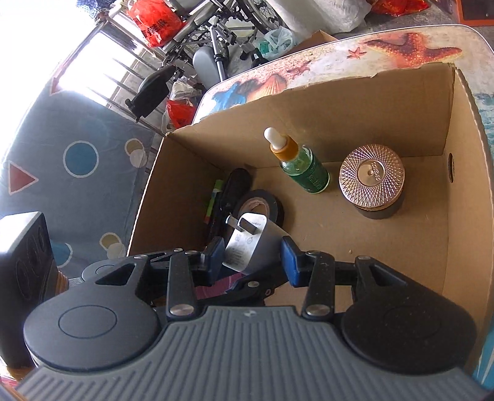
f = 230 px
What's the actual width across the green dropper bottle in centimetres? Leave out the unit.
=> 3.1
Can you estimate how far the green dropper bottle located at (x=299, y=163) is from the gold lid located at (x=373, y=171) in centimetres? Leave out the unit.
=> 6.7
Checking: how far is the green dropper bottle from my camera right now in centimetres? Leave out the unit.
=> 20.6
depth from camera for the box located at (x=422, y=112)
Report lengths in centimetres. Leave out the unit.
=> 13.4
